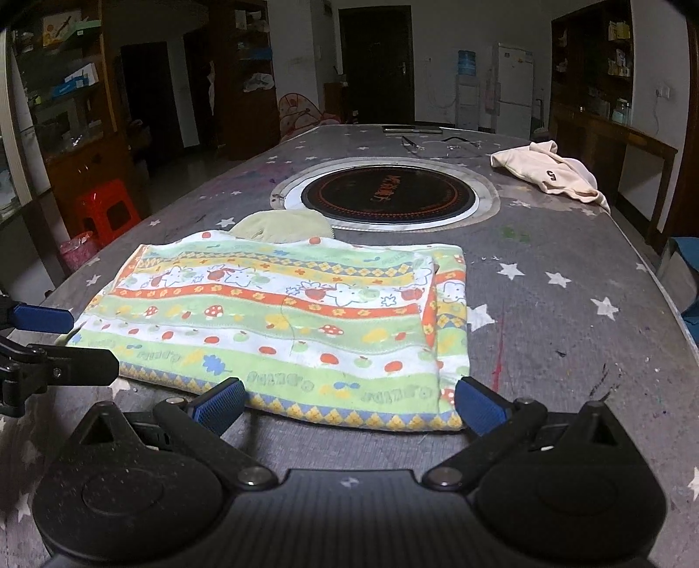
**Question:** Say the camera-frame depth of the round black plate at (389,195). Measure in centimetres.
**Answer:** 40.7 cm

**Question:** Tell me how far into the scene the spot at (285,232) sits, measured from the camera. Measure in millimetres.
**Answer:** 291 mm

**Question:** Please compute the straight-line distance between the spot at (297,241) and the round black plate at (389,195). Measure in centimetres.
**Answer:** 18.7 cm

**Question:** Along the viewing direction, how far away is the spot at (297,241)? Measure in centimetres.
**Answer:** 27.3 cm

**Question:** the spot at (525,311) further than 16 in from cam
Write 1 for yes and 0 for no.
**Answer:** 0

